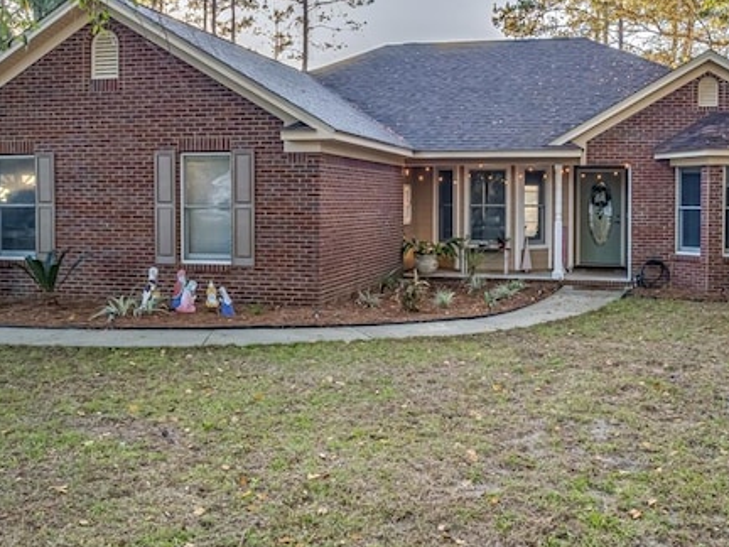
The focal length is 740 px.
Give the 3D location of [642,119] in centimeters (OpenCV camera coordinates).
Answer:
(521, -289, 1359)

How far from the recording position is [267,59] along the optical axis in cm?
1489

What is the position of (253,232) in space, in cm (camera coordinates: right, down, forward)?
(-162, -61, 1102)

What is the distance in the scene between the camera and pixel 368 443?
5.31 m

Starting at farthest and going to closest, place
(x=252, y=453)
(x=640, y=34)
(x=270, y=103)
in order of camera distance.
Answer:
(x=640, y=34) → (x=270, y=103) → (x=252, y=453)

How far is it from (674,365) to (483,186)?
7909 millimetres

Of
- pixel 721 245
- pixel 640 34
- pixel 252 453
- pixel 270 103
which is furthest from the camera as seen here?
pixel 640 34

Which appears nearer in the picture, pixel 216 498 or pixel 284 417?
pixel 216 498

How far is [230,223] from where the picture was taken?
11.2m

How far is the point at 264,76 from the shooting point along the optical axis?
12.0 metres

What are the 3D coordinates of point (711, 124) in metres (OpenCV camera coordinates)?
(6.25, -2.69, 12.99)

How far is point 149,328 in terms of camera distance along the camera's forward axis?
986 cm

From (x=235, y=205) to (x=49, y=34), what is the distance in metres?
3.97

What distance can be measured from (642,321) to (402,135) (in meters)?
6.47

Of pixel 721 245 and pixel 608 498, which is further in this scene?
pixel 721 245

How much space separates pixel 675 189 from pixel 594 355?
653cm

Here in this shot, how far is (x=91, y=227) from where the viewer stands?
1174cm

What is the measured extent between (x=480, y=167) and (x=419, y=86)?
3.20 m

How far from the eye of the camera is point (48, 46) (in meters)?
11.7

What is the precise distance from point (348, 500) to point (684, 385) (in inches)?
158

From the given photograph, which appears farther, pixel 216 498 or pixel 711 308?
pixel 711 308

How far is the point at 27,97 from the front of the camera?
11.9m

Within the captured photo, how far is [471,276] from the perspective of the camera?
46.4 ft
